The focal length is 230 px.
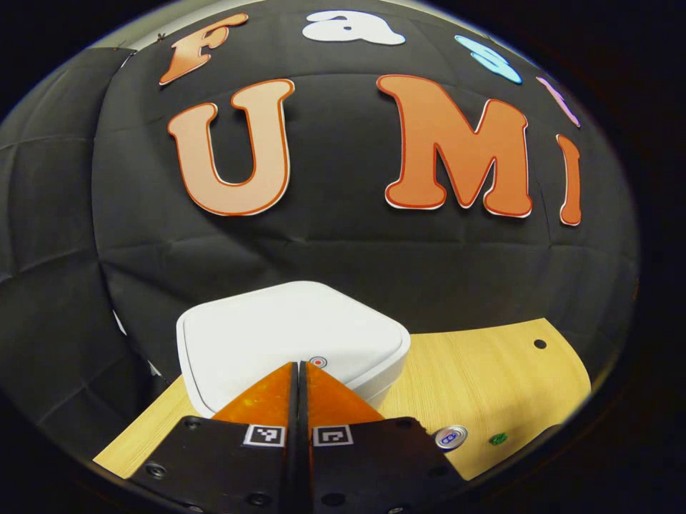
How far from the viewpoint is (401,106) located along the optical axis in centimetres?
32.8

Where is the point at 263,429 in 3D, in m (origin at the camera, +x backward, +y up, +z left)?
(-0.060, -0.077, 0.026)

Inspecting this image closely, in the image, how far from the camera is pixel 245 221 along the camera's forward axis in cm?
45.2

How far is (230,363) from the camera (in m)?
0.15

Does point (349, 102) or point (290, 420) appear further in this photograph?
point (349, 102)

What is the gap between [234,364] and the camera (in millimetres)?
147

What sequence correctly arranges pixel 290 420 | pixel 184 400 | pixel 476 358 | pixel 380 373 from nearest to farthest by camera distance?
pixel 290 420, pixel 380 373, pixel 184 400, pixel 476 358

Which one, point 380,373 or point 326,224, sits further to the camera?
point 326,224

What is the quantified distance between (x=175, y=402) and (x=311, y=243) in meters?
0.54

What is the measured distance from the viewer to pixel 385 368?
6.56 inches

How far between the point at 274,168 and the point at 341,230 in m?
0.19

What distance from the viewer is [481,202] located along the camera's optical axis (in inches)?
15.65

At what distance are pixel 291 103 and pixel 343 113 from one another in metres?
0.10

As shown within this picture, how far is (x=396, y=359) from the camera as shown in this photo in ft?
0.58

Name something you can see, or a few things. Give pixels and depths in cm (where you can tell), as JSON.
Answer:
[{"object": "small green scrap", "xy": [498, 439]}, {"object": "can", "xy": [451, 437]}, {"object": "closed lid", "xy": [276, 325], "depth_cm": 21.2}]

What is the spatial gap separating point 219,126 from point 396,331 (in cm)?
55.0

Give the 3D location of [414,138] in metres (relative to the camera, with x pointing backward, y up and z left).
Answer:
(-0.355, 0.245, -0.146)

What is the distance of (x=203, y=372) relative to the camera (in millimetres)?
129
